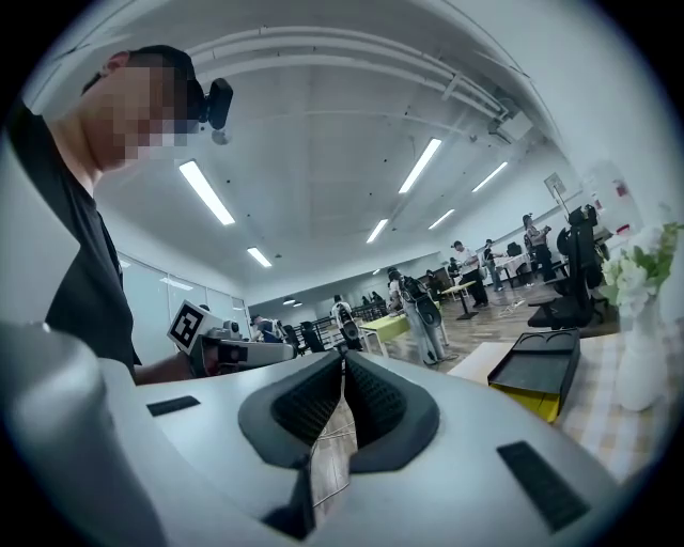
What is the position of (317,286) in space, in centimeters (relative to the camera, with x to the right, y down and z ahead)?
(-85.7, 48.5, 548.7)

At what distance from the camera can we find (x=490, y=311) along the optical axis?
9.013 ft

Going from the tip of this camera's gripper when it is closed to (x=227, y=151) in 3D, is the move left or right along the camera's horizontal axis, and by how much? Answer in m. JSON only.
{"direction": "left", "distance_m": 1.800}

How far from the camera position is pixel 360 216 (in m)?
4.76

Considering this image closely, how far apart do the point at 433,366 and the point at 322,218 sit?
13.700 ft

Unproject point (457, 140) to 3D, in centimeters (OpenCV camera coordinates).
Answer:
(245.1, -282.4, 242.6)

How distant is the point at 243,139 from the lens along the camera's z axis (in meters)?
1.79

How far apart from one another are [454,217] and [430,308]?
17.428 ft

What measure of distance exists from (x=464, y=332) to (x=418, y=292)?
1.45 metres

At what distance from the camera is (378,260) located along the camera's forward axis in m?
5.96

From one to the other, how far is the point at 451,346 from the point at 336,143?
155.05 inches

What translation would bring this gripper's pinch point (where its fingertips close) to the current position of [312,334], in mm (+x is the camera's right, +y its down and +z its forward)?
(-459, 905, 2267)

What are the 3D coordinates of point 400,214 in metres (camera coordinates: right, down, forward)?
(1.884, -1.929, 4.986)

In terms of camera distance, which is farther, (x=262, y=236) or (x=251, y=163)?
(x=262, y=236)

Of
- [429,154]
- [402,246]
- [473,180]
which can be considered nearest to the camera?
[429,154]

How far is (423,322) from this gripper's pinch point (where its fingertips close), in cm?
227.9

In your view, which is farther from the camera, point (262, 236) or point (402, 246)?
point (402, 246)

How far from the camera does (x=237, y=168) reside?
2206 millimetres

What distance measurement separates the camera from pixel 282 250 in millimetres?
5315

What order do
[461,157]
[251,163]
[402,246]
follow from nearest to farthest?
[251,163]
[461,157]
[402,246]

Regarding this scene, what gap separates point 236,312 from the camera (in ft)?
13.59

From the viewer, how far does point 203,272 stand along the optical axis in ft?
9.93

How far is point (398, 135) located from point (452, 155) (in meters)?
1.61

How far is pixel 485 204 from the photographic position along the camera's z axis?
4022 mm

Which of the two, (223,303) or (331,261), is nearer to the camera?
(223,303)

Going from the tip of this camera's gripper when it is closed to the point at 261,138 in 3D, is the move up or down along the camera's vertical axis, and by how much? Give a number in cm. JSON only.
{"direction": "up", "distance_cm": 211.9}

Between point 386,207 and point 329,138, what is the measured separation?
287.7 centimetres
